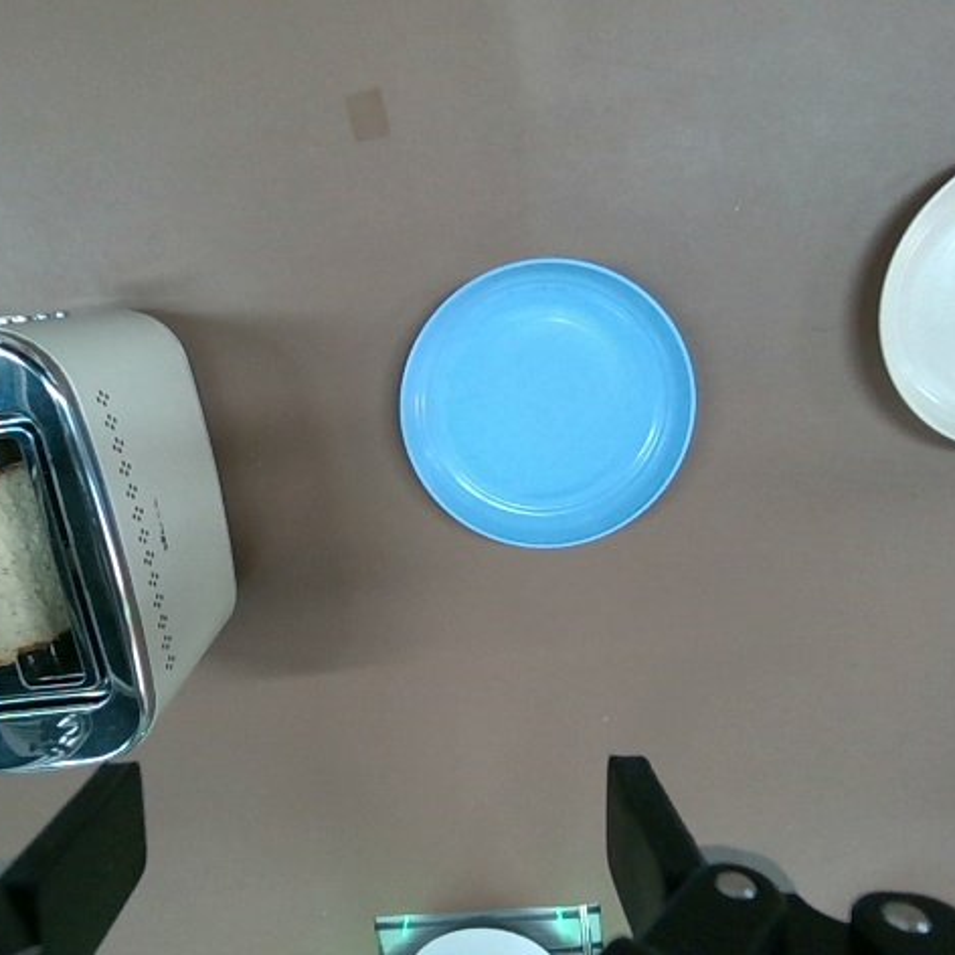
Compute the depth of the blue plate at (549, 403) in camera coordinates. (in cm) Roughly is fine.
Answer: 54 cm
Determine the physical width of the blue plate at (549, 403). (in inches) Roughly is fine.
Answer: 8 in
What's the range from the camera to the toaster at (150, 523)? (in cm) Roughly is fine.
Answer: 45 cm
